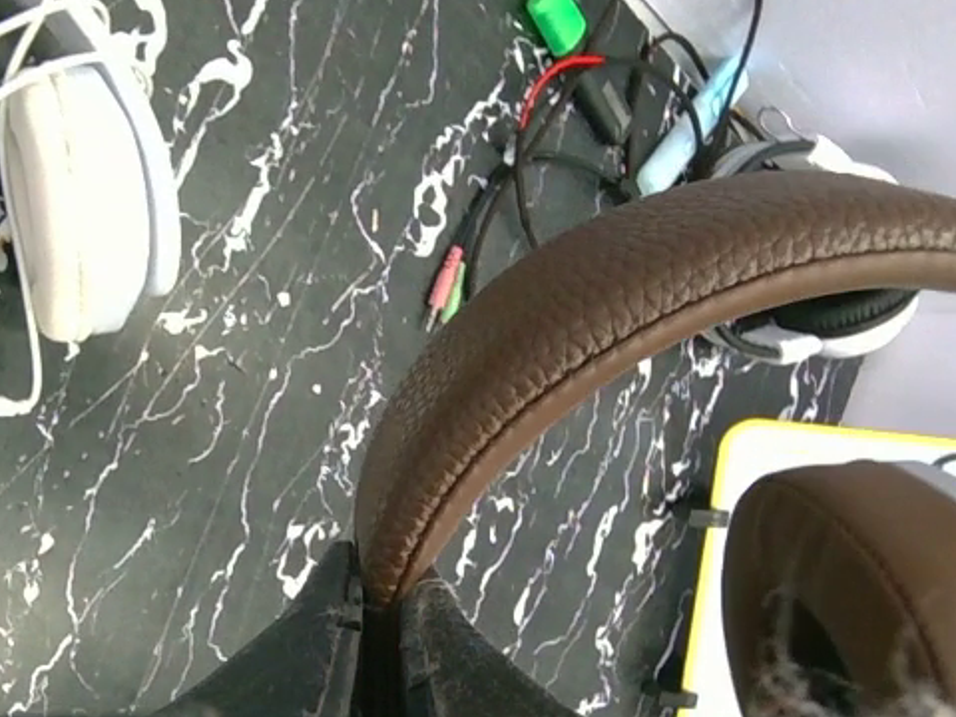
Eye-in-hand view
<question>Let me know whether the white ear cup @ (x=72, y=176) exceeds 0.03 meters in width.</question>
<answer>Yes</answer>
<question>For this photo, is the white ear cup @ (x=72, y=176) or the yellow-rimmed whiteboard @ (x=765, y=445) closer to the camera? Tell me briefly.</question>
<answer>Looks like the white ear cup.</answer>
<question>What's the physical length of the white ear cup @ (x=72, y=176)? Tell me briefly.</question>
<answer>It comes to about 0.083 meters.</answer>
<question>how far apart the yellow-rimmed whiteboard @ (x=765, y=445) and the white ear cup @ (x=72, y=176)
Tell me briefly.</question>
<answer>Close to 0.529 meters.</answer>
